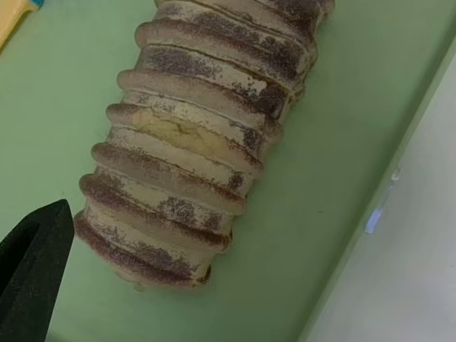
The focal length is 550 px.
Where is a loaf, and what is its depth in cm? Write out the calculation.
Location: (203, 120)
Edges: (132, 68), (280, 135)
Span in the image = sqrt((280 - 132)**2 + (135 - 68)**2) = 162 px
Actual span ~ 6.1 cm
Depth = focal length * actual span / span in the image = 550 * 6.1 / 162 = 20.7 cm
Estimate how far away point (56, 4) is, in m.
0.257
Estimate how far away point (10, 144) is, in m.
0.254
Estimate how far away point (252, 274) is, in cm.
23.3
